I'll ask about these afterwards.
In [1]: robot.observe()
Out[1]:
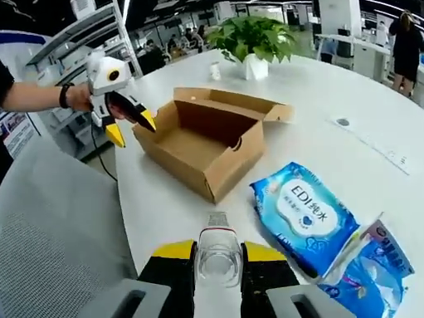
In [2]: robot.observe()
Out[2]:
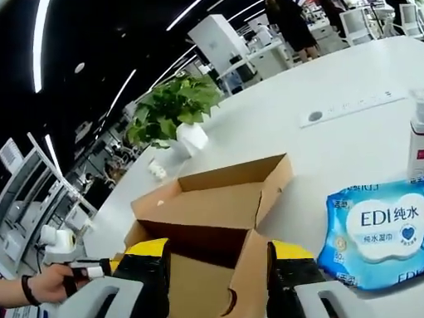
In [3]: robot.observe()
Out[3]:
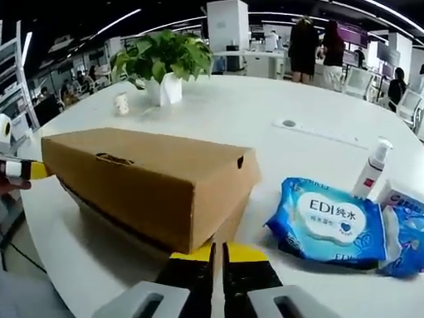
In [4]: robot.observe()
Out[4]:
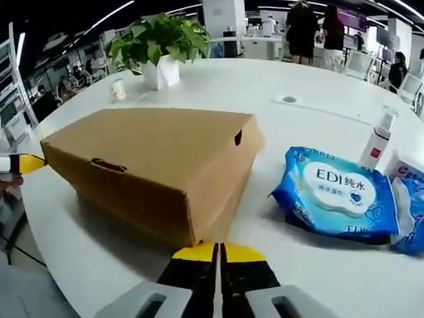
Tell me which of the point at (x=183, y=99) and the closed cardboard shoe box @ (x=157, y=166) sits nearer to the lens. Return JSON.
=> {"estimate": "closed cardboard shoe box @ (x=157, y=166)"}
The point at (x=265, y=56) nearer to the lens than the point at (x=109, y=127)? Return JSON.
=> {"estimate": false}
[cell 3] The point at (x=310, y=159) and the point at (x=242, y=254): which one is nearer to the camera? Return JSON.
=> {"estimate": "point at (x=242, y=254)"}
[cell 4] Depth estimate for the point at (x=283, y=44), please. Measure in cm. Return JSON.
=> {"estimate_cm": 225.1}
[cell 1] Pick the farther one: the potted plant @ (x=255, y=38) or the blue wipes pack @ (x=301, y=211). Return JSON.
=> {"estimate": "potted plant"}
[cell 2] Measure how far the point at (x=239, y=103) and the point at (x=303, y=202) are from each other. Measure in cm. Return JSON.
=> {"estimate_cm": 70.7}
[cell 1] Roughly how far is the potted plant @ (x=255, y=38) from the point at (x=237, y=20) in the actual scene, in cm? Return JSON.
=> {"estimate_cm": 10.1}
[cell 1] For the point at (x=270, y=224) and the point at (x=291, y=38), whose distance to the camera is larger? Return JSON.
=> {"estimate": "point at (x=291, y=38)"}
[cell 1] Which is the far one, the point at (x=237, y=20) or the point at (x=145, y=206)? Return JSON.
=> {"estimate": "point at (x=237, y=20)"}
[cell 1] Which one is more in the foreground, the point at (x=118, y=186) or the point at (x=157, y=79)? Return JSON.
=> {"estimate": "point at (x=118, y=186)"}
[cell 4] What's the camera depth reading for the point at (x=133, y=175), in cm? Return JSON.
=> {"estimate_cm": 8.8}
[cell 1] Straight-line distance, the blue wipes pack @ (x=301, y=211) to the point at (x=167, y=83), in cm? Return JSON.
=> {"estimate_cm": 100.6}
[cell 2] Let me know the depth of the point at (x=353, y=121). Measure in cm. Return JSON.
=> {"estimate_cm": 26.7}
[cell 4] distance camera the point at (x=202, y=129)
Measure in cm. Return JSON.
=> {"estimate_cm": 14.2}
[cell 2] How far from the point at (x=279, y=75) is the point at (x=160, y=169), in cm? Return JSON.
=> {"estimate_cm": 77.6}
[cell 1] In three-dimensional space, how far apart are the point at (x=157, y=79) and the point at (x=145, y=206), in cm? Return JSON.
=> {"estimate_cm": 106.1}
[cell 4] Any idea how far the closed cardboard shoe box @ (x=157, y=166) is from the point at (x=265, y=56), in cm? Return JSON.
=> {"estimate_cm": 321.1}
